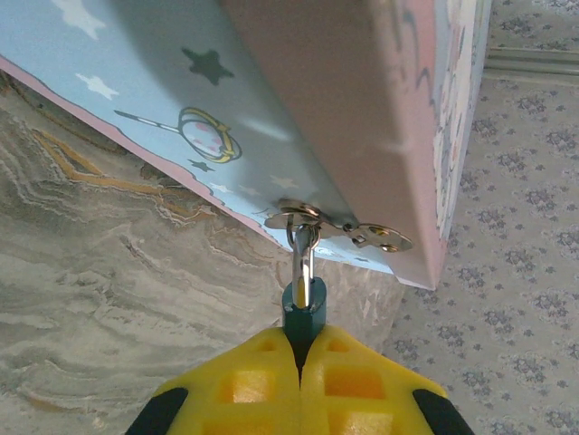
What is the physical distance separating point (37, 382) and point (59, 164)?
0.236ft

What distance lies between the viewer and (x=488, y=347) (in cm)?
58.5

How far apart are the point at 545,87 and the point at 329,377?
0.78 m

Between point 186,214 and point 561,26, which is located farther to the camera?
point 561,26

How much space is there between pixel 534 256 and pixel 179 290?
0.63m

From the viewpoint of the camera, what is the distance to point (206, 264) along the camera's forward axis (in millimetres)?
167

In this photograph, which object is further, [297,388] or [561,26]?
[561,26]

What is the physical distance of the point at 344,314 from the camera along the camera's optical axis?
378mm

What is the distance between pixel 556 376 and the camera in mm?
544

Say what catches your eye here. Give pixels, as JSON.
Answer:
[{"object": "pale blue rectangular cartoon tin", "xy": [181, 100]}]

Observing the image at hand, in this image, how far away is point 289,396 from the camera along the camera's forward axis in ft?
0.20

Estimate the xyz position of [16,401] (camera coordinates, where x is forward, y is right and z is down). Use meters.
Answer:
(0.110, -0.085, 0.057)

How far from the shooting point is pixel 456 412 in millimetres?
56

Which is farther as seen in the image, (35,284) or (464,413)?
(464,413)

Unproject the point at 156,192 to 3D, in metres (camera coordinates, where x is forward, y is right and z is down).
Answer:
(0.130, -0.048, -0.009)

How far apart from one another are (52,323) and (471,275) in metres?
0.65

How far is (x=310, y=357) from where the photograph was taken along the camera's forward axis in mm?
74

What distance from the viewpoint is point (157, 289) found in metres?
0.15
